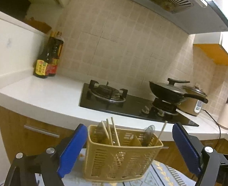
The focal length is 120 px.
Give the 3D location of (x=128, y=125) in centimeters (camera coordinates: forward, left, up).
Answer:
(41.1, -5.0, -11.3)

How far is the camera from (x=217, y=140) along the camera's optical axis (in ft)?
1.990

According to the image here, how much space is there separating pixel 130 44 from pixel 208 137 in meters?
0.865

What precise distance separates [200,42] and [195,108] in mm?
649

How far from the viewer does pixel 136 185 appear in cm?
27.4

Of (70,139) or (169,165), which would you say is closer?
(70,139)

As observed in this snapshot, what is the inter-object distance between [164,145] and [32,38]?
825 mm

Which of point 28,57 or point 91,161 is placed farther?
point 28,57

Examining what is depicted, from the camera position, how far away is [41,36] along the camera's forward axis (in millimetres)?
575

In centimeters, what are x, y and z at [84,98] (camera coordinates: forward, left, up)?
(52.4, 12.8, -2.5)

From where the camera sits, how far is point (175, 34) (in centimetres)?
93.6

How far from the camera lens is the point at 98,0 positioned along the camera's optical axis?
0.747 m

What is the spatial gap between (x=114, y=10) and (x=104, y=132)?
0.887m

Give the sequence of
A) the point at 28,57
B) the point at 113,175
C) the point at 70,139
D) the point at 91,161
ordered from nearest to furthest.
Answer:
1. the point at 70,139
2. the point at 91,161
3. the point at 113,175
4. the point at 28,57

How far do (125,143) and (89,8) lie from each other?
915mm

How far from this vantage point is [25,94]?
0.361 m

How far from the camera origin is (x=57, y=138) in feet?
1.239

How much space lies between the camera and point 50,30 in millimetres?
692

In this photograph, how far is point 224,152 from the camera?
0.588m

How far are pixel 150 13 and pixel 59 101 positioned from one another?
95.0 cm

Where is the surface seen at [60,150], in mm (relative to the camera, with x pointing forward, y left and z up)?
(80, 42, -43)

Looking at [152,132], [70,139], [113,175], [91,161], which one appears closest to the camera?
[70,139]

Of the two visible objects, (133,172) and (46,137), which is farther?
(46,137)
